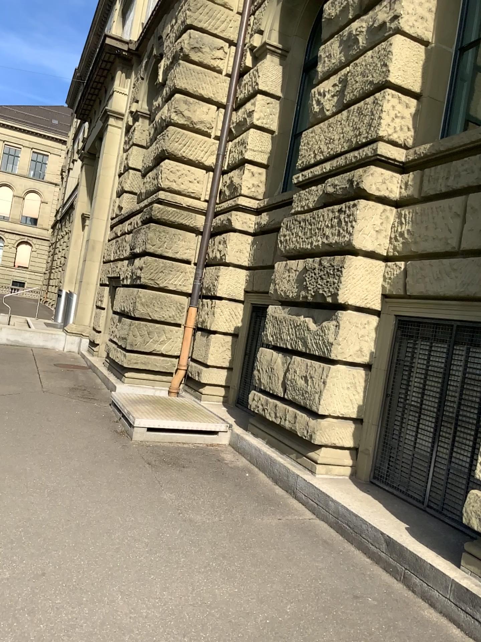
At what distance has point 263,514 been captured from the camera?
4109 millimetres

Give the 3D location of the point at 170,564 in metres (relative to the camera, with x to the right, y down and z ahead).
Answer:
(-0.41, 1.49, 3.18)

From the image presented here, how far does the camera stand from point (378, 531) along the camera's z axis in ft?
12.2

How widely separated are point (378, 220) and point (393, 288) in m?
0.67

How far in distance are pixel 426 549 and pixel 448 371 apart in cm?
141

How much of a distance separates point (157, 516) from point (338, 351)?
7.12ft

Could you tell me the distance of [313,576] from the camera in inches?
132

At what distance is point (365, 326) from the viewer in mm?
4914

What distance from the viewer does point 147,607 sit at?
2.73m

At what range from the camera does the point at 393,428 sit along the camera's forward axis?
4.88 meters

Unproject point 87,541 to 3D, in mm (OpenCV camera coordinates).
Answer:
(-936, 1401, 3285)

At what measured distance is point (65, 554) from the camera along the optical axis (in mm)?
3096

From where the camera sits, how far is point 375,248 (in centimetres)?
492

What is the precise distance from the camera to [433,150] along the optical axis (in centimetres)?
450

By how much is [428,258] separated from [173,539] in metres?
2.93

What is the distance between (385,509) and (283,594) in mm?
1511

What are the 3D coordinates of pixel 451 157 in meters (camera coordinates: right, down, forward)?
(1.74, -1.28, 4.40)
